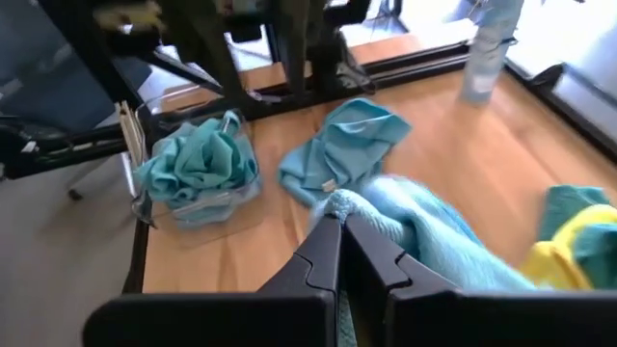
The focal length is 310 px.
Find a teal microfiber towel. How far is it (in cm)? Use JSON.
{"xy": [335, 162], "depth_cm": 51.7}
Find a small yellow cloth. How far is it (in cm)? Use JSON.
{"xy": [549, 268], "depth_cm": 36.3}
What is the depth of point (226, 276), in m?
0.435
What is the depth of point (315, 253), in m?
0.075
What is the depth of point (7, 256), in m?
1.511
